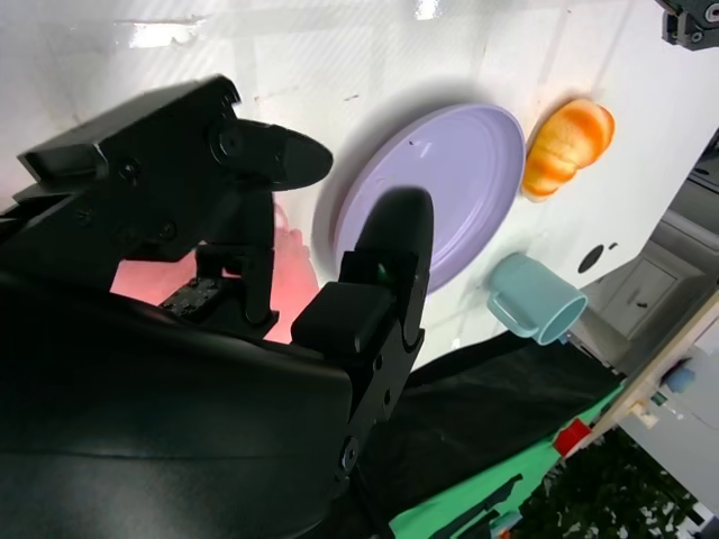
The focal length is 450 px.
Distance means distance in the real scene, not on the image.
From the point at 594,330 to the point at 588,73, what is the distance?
2031mm

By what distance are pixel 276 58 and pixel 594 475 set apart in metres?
5.040

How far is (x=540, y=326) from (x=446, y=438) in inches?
20.12

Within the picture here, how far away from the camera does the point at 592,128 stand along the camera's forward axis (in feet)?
1.305

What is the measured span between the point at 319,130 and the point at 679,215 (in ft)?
7.382

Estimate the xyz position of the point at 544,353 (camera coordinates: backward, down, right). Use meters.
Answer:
(-1.115, 0.203, 0.459)

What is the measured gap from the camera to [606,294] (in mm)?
2080

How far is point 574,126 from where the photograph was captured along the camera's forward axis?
398 millimetres

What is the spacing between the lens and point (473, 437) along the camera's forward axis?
0.927m

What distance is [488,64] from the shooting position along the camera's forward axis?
0.334 metres

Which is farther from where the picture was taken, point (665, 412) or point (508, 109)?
point (665, 412)

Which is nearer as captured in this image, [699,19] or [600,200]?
[699,19]

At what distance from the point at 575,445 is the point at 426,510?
0.437 meters

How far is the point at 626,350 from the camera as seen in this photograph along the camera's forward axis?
205.6 cm

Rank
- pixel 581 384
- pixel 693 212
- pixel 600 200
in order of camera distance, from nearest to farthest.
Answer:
pixel 600 200
pixel 581 384
pixel 693 212

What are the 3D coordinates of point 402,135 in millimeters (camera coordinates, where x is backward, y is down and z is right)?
(-307, -95, 28)

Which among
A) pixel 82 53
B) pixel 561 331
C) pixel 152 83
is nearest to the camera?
pixel 82 53

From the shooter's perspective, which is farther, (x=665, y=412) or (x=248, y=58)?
(x=665, y=412)

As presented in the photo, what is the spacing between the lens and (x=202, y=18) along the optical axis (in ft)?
0.699

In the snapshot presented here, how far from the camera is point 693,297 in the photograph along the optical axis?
1.815 meters

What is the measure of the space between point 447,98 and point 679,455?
2.691 meters

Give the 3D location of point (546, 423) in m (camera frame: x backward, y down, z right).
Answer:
(-0.988, 0.340, 0.413)

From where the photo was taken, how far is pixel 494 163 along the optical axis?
396 mm
